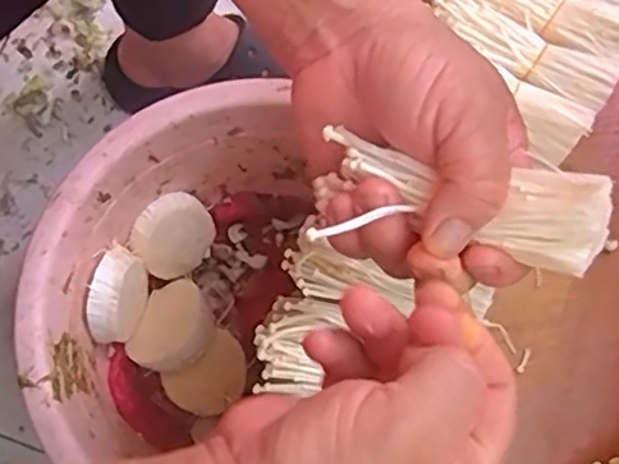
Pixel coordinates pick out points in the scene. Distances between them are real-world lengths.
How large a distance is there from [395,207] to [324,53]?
6.8 centimetres

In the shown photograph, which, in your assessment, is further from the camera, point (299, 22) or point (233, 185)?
point (233, 185)

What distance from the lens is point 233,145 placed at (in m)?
0.66

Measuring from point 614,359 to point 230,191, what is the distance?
1.298 ft

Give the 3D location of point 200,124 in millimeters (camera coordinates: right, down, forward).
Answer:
(-94, -91, 614)

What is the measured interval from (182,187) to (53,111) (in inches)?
8.01

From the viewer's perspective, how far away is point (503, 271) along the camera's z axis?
0.900 feet

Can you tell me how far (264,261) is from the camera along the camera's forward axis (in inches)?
29.02

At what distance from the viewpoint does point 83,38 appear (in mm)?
792

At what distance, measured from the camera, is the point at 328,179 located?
29.6 centimetres

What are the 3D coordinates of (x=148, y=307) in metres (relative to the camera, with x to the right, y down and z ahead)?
(-0.157, 0.074, 0.685)

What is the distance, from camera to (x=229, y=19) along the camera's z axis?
0.73 metres

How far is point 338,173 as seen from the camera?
29.4 centimetres

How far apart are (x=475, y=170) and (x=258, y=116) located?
15.54 inches

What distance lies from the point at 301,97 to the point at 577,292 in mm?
258

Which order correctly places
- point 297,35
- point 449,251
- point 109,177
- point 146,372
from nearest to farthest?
point 449,251 < point 297,35 < point 109,177 < point 146,372

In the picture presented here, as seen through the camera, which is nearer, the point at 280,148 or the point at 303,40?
the point at 303,40

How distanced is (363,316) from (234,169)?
0.46 metres

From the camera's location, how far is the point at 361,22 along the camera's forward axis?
0.27 meters

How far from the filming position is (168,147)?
0.62m

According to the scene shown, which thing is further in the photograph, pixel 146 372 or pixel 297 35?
pixel 146 372

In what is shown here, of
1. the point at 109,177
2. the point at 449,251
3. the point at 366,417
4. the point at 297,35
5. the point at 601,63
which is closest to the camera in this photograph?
the point at 366,417

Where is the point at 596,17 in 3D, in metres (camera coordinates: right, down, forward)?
(0.173, -0.130, 0.464)
